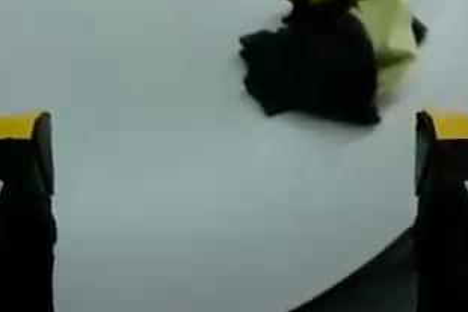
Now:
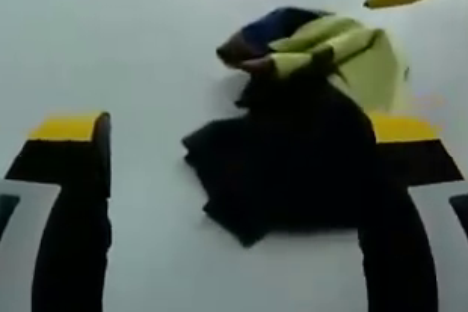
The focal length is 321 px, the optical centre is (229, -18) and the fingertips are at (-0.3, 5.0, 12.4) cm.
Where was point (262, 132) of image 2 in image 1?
[296, 39]
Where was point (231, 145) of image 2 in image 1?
[273, 46]
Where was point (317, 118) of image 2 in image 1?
[334, 31]
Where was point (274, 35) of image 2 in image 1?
out of view
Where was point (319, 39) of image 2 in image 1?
out of view
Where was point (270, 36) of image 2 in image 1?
out of view
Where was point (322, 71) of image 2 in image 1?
[344, 3]
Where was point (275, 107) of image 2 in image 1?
[307, 23]
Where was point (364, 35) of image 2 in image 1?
out of view
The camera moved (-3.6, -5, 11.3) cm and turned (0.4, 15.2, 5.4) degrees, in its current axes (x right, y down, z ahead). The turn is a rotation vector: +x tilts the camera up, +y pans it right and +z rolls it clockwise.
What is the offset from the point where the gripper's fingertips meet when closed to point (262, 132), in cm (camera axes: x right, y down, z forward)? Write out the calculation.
In image 1: (296, 39)
Lens distortion: too large to triangulate
Depth by eye ≈ 21.1 cm
Right of the camera ≈ 2.3 cm
Down from the camera ≈ 10.8 cm
Offset = (right, down, depth) - fingertips = (2.3, 10.8, 21.1) - (-0.3, 5.0, 12.4) = (2.6, 5.8, 8.7) cm
Between the fingers? no
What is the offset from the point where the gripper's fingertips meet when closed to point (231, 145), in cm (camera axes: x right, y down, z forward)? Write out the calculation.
In image 1: (273, 46)
Lens distortion: too large to triangulate
Depth by eye ≈ 21.0 cm
Right of the camera ≈ 0.1 cm
Down from the camera ≈ 11.8 cm
Offset = (right, down, depth) - fingertips = (0.1, 11.8, 21.0) - (-0.3, 5.0, 12.4) = (0.4, 6.8, 8.6) cm
Between the fingers? no
